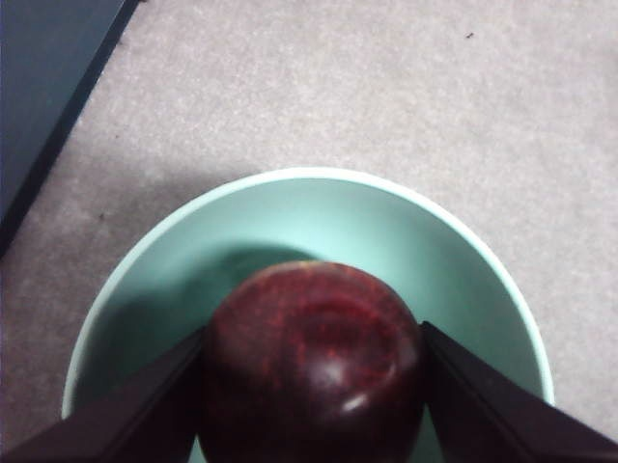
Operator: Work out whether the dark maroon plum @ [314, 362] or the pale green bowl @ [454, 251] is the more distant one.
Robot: the pale green bowl
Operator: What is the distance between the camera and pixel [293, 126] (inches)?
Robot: 7.5 inches
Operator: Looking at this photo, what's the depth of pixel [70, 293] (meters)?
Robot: 0.167 meters
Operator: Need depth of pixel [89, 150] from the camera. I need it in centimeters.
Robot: 18.2 centimeters
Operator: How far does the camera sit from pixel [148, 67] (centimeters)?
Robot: 19.4 centimeters
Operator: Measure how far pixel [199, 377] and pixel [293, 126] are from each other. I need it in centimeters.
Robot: 11.8 centimeters
